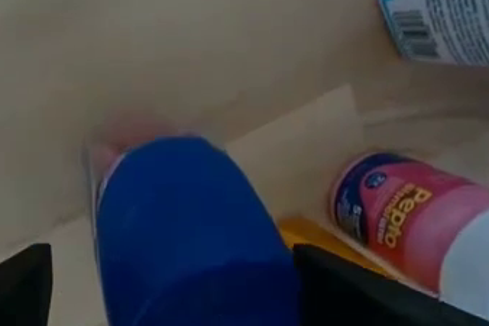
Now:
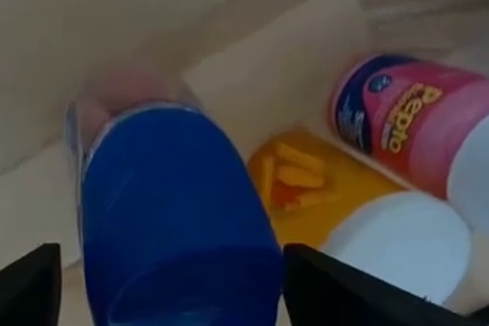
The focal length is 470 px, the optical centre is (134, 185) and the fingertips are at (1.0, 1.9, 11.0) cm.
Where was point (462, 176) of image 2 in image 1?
[452, 273]
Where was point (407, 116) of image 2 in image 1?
[400, 214]
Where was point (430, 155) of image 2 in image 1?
[423, 251]
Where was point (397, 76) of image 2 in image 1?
[391, 174]
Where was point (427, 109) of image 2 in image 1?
[419, 208]
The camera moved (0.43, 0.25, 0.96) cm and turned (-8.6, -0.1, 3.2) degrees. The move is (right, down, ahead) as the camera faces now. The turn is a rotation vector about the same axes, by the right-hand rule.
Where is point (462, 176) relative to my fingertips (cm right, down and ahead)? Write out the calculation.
Same point in image 1: (452, 273)
Lens distortion: small, but the point shifts too little to triangulate reliably
Depth by eye ≈ 12.0 cm
Right of the camera = (x - centre x) × depth / focal length = (462 - 134) × 12.0 / 470 = 8.4 cm
Down from the camera = (y - centre y) × depth / focal length = (176 - 185) × 12.0 / 470 = -0.2 cm
Offset = (right, down, depth) - fingertips = (8.4, -0.2, 12.0) - (1.0, 1.9, 11.0) = (7.4, -2.1, 1.0) cm
Is that point where the fingertips would close? no
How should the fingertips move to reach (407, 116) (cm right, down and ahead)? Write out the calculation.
Same point in image 1: (400, 214)
Lens distortion: small
With the camera's turn undone = (400, 214) rotated by (8.6, 0.1, -3.2) degrees = (401, 128)
Disparity in y = 128 - 116 = 12 px
Pixels from centre = 128 - 185 = -57 px
Depth = (focal length × move down - pixels from centre × move ahead) / disparity = (470 × 0.25 - (-57) × 0.96) / 12 = (117.5 - (-54.72)) / 12 = 172.22 / 12 = 14.4 cm
Right of the camera = (x - centre x) × depth / focal length = (407 - 134) × 14.4 / 470 = 8.4 cm
Down from the camera = (y - centre y) × depth / focal length = (116 - 185) × 14.4 / 470 = -2.1 cm
Offset = (right, down, depth) - fingertips = (8.4, -2.1, 14.4) - (1.0, 1.9, 11.0) = (7.4, -4.0, 3.4) cm
Is that point where the fingertips would close? no
